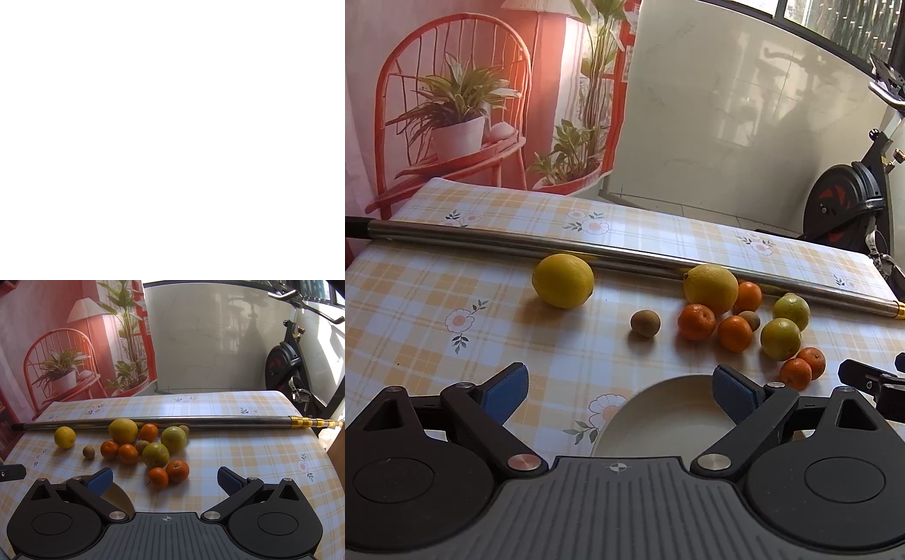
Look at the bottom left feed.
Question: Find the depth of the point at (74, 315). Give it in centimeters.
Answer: 55.0 centimeters

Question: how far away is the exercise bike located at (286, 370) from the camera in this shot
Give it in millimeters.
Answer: 747 millimeters

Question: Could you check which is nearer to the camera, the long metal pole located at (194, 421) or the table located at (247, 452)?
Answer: the table

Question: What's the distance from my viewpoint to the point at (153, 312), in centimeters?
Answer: 101.1 centimeters

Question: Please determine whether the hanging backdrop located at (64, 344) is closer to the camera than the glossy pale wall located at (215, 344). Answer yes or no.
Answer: yes

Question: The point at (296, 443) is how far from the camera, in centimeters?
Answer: 26.5 centimeters

